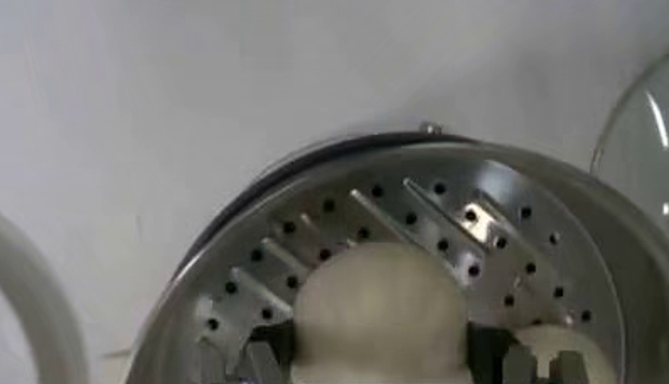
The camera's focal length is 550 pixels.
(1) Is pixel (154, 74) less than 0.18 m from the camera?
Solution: no
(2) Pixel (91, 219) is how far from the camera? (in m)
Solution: I'd say 0.427 m.
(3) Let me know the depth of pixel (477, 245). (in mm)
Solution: About 312 mm from the camera.
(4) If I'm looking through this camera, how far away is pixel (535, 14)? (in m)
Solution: It's about 0.447 m away.
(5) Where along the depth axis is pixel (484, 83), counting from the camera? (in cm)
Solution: Roughly 44.9 cm from the viewpoint.
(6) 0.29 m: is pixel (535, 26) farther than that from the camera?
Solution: yes
